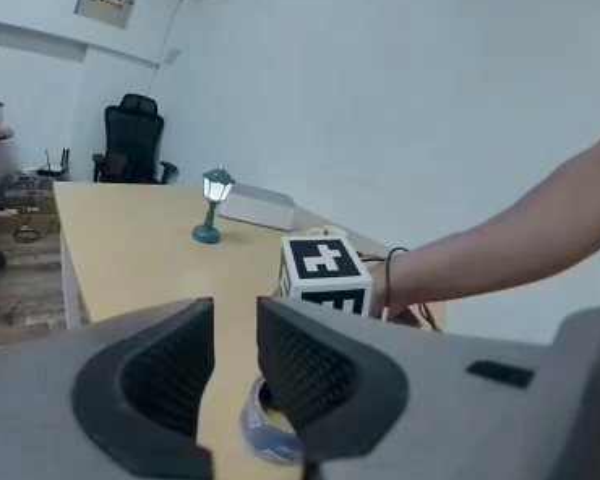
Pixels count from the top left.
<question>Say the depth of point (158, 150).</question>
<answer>180.8 centimeters</answer>
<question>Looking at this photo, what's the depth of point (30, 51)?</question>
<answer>68.2 centimeters</answer>
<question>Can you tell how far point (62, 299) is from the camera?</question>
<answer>92.2 centimeters</answer>
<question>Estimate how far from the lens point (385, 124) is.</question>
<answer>96.8 centimeters</answer>
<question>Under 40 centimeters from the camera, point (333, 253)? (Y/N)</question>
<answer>Y</answer>
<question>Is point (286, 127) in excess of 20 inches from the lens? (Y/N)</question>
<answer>Y</answer>
